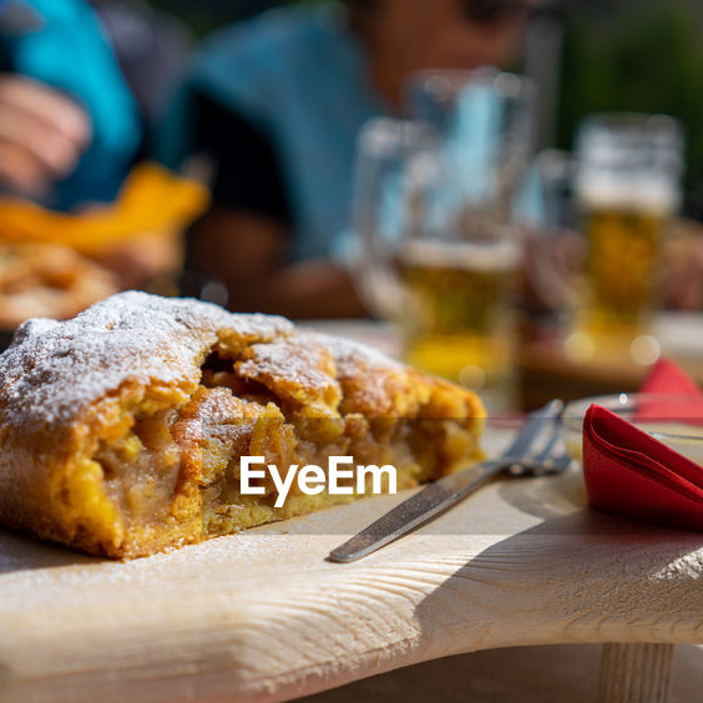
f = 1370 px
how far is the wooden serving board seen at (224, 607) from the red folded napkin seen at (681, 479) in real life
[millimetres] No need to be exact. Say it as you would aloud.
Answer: one hundred twenty-eight millimetres
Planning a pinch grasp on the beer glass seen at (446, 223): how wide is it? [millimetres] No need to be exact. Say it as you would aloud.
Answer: ninety-four millimetres
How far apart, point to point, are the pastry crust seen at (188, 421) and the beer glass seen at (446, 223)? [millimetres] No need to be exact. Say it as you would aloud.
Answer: four hundred forty-four millimetres
